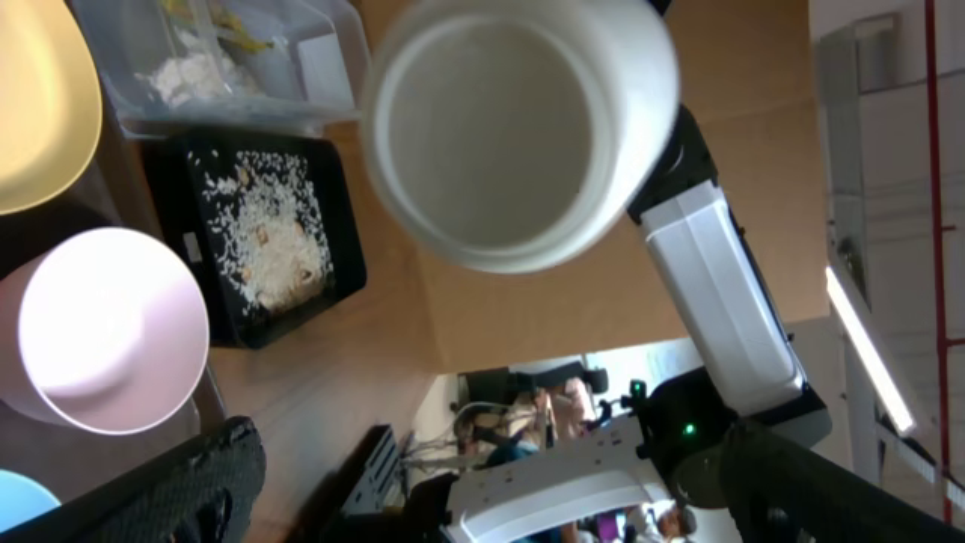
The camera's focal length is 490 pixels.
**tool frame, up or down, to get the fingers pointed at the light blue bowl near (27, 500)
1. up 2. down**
2.

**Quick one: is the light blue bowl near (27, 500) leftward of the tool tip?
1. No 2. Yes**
2.

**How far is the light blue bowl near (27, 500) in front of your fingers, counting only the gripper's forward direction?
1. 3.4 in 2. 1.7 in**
1.

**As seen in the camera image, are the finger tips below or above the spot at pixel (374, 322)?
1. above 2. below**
2.

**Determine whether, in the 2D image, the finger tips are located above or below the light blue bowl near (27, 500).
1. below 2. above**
2.

